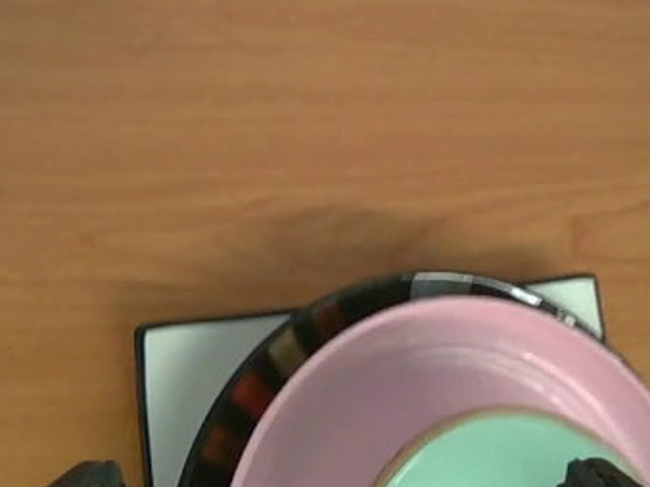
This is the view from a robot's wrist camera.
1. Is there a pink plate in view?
Yes.
